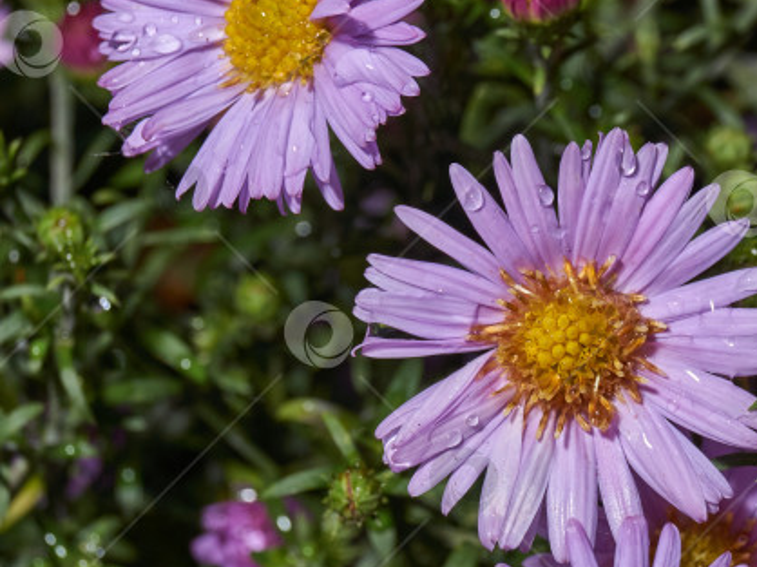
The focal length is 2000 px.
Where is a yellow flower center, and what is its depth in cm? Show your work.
Pixel: (571, 345)
Edges: (504, 301), (640, 394)
Size in the image = sqrt((640 - 504)^2 + (394 - 301)^2) = 165 px
Real size ≈ 1.4 cm
Distance = focal length * real size / size in the image = 2000 * 1.4 / 165 = 17.0 cm
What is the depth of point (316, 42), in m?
0.18
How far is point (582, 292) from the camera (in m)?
0.18
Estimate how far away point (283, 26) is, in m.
0.18
